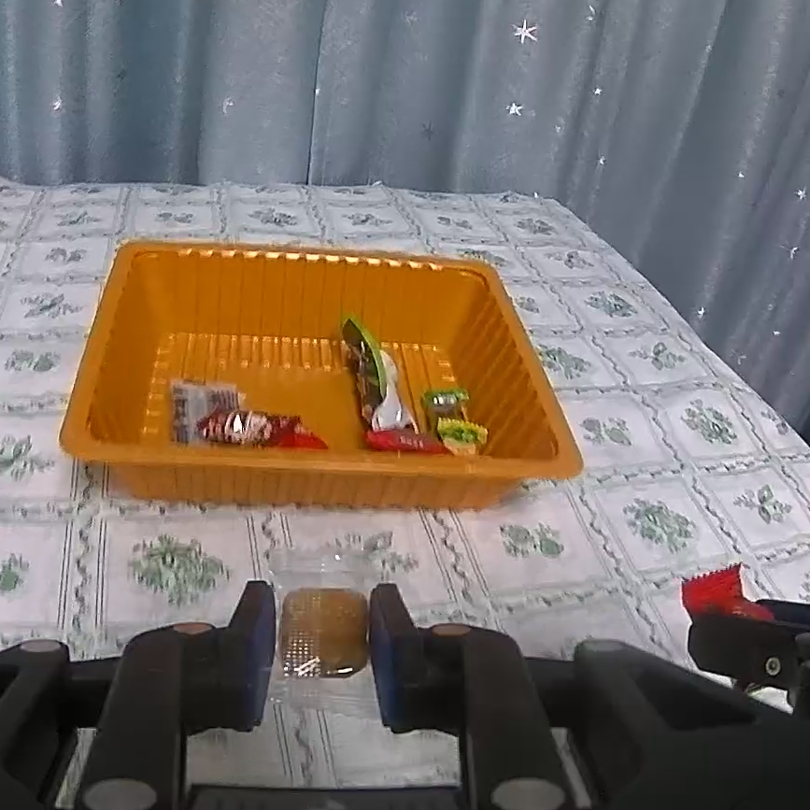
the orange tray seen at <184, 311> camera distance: 49.4 centimetres.
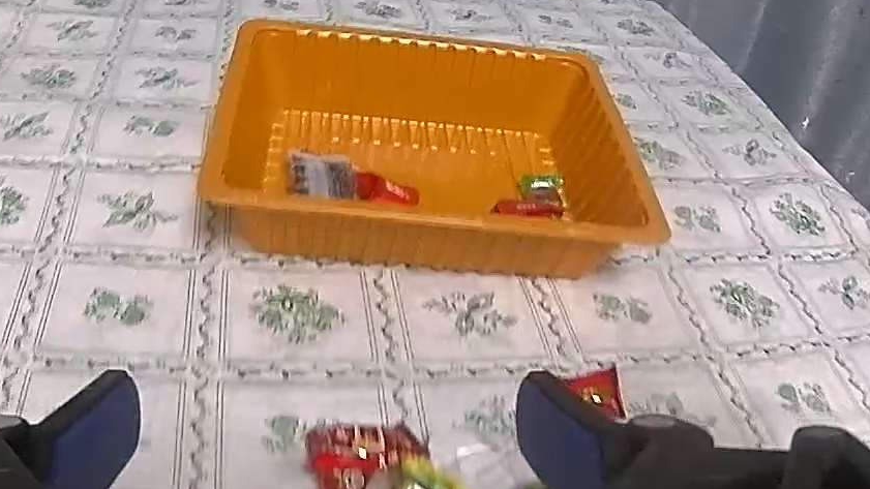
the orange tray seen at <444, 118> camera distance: 59.4 centimetres.
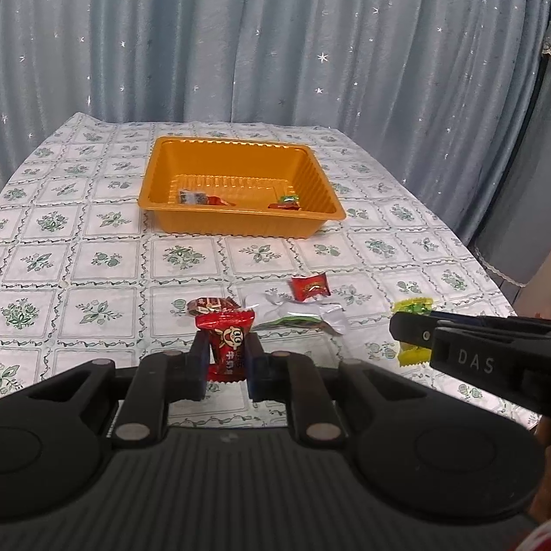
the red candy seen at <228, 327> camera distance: 15.5 centimetres.
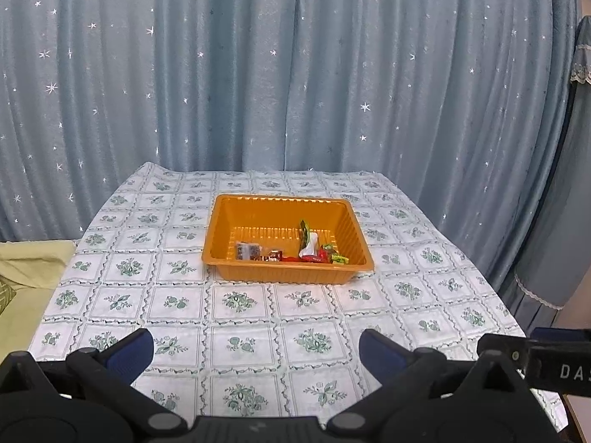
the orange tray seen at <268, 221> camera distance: 64.9 centimetres.
